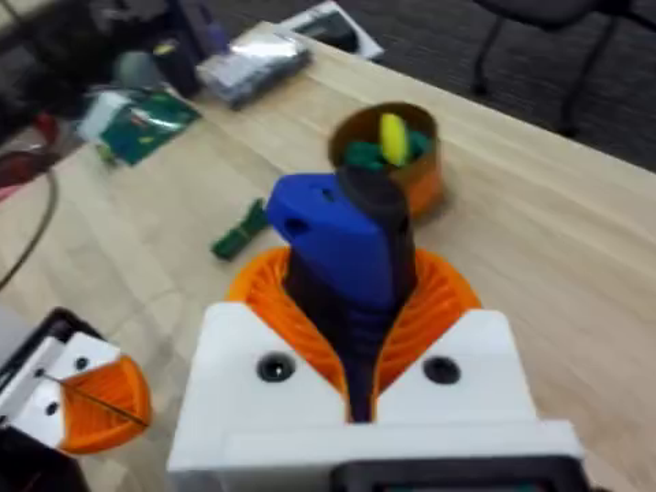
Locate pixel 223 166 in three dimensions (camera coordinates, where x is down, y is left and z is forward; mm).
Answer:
(-130, 169, 815)

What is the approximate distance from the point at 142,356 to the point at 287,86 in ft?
1.754

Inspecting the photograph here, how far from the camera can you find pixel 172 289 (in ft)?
2.235

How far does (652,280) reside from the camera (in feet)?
1.606

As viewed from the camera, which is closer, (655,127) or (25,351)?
(25,351)

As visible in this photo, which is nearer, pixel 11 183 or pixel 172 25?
pixel 11 183

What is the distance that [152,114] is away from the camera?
96.8cm

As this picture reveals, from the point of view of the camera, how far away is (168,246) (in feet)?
2.410

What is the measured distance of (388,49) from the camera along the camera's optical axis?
7.964 ft

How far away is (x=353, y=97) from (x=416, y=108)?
230 millimetres

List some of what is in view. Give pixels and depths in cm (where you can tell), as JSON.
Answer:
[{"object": "orange bucket", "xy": [421, 172], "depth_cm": 56.1}, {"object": "blue screwdriver", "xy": [342, 239]}, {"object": "dark green vegetable", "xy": [237, 234], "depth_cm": 67.8}]

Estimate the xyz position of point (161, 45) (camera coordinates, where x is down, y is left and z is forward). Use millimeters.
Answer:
(-371, 307, 930)

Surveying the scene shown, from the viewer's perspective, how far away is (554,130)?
1.796m

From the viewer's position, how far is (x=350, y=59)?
90.3 cm

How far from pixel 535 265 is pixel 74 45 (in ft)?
8.557

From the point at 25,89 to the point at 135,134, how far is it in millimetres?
2320

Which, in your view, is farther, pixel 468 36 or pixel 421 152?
pixel 468 36

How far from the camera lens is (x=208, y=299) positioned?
0.650 meters
